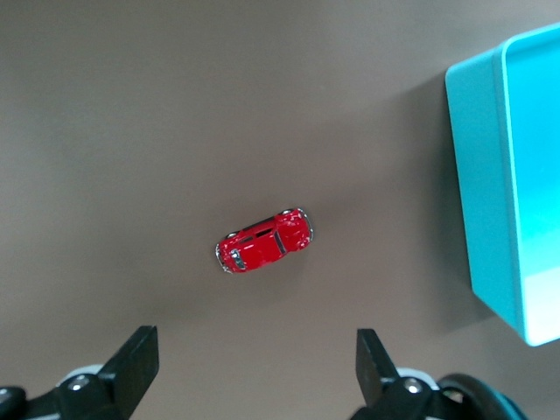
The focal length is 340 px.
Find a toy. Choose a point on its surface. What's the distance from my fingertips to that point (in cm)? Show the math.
Where the fingertips would meet: at (259, 334), depth ≈ 16.4 cm
Toy: at (263, 241), depth ≈ 37.0 cm
Forward = object depth - fingertip depth = 37.0 - 16.4 = 20.6 cm
Right of the fingertips ≈ -0.9 cm
Down from the fingertips ≈ -2.6 cm
Distance = sqrt(forward^2 + right^2 + down^2) = sqrt(20.6^2 + (-0.9)^2 + (-2.6)^2) = 20.8 cm
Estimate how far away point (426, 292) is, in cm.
45.2
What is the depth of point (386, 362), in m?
0.118
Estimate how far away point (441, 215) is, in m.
0.427
